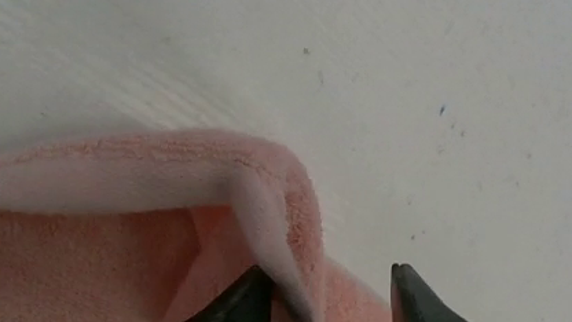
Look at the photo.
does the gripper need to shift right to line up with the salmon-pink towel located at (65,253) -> No.
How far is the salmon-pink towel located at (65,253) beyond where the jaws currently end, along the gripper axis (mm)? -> Approx. 17 millimeters.
